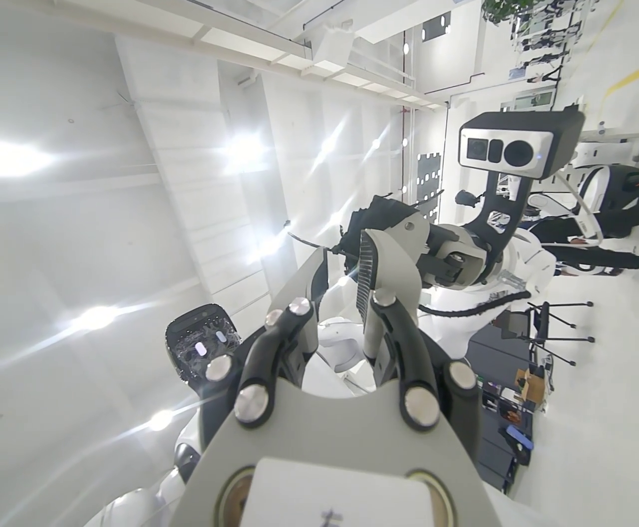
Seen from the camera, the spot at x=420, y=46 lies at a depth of 5.6 metres.
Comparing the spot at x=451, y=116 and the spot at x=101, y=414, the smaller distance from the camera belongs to the spot at x=101, y=414.
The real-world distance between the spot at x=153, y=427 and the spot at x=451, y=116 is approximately 8.4 metres.
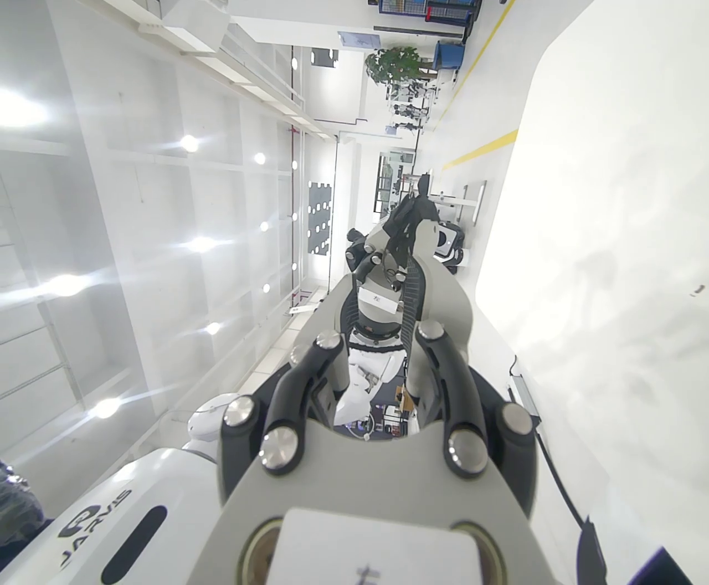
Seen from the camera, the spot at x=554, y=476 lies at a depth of 1.2 metres.
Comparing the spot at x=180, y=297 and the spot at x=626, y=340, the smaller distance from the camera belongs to the spot at x=626, y=340.
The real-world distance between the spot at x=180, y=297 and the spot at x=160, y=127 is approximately 2.8 metres.
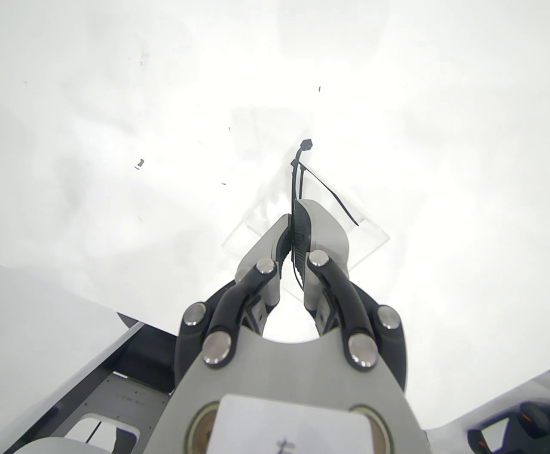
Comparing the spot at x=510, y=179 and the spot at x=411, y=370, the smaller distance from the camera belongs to the spot at x=510, y=179.
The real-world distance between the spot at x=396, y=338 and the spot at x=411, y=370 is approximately 0.3 metres.
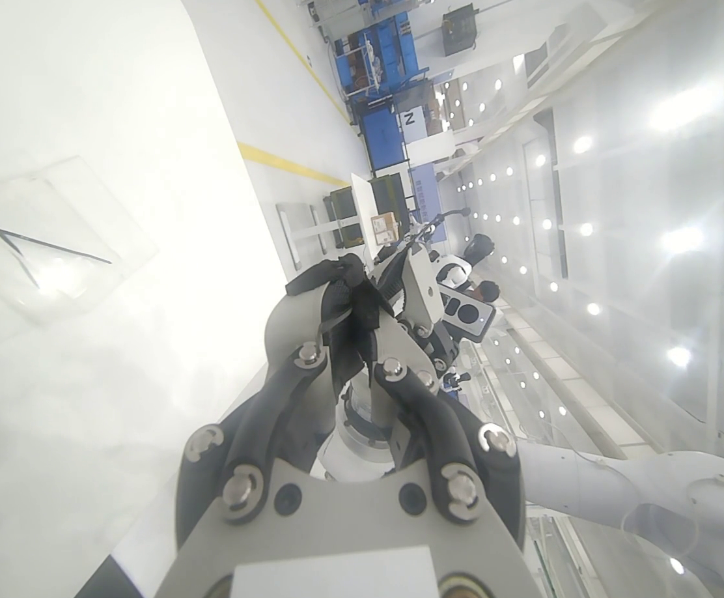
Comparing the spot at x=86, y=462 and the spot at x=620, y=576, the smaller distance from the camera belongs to the spot at x=86, y=462.
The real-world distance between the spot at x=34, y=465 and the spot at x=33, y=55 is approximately 0.3 metres.
